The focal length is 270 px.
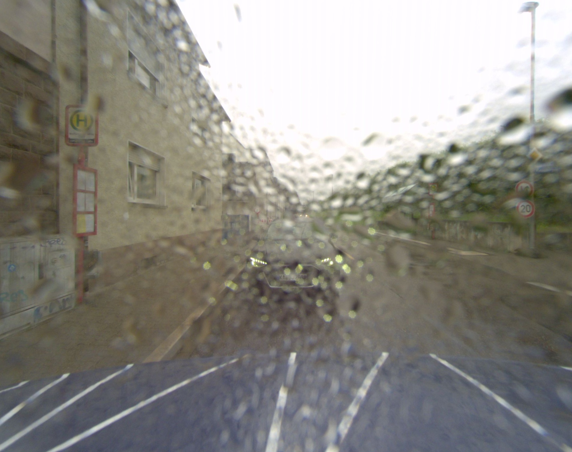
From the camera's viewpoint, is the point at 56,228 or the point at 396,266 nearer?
the point at 56,228

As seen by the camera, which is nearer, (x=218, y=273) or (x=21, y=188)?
(x=21, y=188)

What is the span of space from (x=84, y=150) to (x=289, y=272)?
3667mm

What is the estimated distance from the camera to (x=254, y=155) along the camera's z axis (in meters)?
31.3

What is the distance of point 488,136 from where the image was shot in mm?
12810

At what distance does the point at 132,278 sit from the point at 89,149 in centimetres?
319

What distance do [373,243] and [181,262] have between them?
10270mm

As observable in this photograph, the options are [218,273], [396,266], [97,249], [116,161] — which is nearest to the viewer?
[97,249]

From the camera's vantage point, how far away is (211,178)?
40.6 feet

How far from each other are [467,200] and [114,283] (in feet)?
55.7

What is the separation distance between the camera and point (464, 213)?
15.6 meters

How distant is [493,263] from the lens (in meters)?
8.22

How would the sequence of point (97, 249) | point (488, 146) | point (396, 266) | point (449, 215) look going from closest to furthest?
point (97, 249), point (396, 266), point (488, 146), point (449, 215)

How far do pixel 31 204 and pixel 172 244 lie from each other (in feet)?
14.8

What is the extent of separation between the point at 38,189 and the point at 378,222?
23381 millimetres

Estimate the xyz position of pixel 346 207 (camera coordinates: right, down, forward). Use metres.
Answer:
(10.78, -3.34, 47.98)

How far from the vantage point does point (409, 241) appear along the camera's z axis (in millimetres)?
14598

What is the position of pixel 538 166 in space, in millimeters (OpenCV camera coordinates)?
(9540, -2234, 9899)

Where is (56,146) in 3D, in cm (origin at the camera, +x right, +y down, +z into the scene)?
(-351, -123, 424)

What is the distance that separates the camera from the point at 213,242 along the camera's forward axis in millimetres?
12726

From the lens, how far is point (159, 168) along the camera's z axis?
25.3 feet

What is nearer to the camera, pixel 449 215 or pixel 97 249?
pixel 97 249

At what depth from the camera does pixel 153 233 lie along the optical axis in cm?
722
